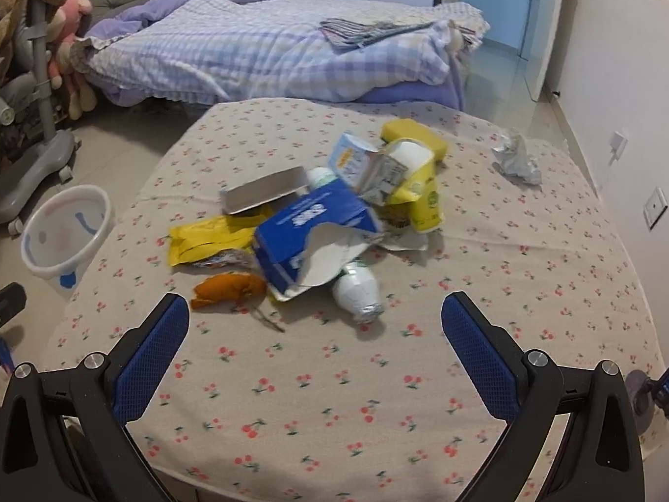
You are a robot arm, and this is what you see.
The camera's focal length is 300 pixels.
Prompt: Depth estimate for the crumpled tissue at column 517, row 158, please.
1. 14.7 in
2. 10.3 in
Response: 1

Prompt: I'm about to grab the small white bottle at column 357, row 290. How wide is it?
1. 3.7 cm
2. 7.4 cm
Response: 1

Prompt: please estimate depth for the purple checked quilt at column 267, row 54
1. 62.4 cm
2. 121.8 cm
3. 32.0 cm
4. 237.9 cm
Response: 1

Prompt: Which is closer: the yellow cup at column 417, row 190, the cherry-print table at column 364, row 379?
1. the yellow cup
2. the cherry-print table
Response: 2

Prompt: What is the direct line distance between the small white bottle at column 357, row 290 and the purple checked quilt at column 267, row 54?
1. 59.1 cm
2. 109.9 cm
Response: 1

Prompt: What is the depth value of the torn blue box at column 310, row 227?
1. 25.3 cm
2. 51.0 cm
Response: 1

